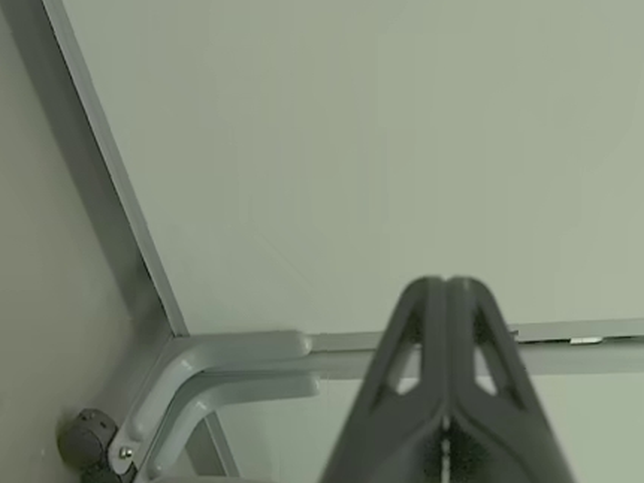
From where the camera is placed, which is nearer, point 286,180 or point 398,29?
point 398,29

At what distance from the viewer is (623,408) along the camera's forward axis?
2.989 feet

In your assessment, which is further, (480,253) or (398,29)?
(480,253)

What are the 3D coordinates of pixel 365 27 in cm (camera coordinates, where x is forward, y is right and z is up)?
(71.6, 4.4, 20.7)

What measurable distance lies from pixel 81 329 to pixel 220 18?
15.77 inches

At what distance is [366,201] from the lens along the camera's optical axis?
0.822m

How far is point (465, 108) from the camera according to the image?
0.739 m

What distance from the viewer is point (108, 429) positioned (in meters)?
0.852

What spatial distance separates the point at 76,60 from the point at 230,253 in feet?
0.872

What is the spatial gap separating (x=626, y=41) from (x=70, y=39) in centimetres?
55.4

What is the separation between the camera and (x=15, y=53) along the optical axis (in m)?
0.825

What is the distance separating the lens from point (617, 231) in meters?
0.780

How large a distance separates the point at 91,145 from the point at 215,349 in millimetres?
295

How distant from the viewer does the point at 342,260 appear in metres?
0.871

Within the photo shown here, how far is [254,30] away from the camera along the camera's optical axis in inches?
29.15

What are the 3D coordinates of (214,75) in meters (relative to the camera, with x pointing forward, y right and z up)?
(0.776, -0.107, 0.170)

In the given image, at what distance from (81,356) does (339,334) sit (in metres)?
0.305

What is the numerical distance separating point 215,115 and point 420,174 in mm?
226

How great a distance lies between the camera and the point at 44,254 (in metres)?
0.844

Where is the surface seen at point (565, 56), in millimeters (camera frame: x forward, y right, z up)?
(690, 236, 181)
